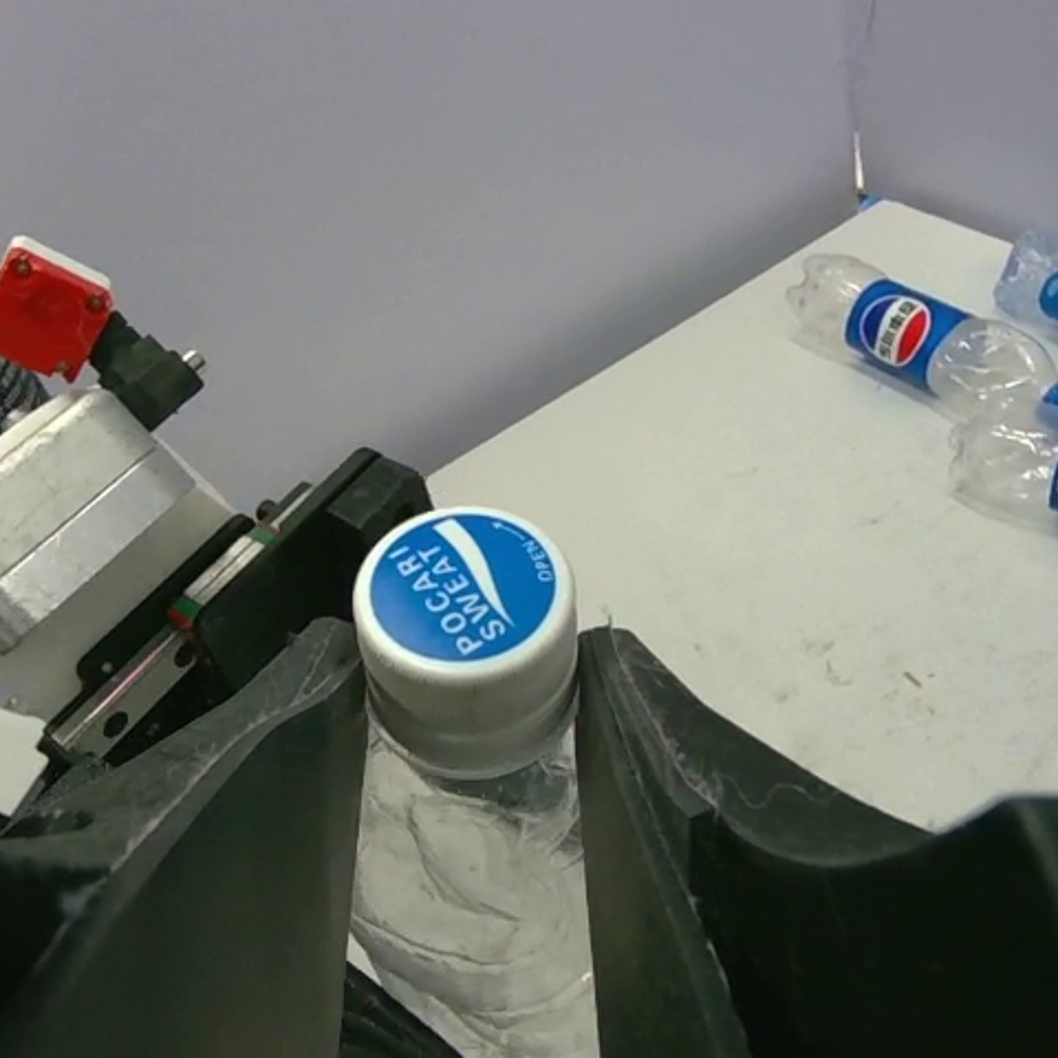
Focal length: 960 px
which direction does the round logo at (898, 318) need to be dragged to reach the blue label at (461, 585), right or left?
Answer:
left
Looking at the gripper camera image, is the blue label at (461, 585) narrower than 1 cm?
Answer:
no
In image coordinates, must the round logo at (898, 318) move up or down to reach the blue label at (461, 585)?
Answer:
down
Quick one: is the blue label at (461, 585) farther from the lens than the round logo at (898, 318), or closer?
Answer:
closer
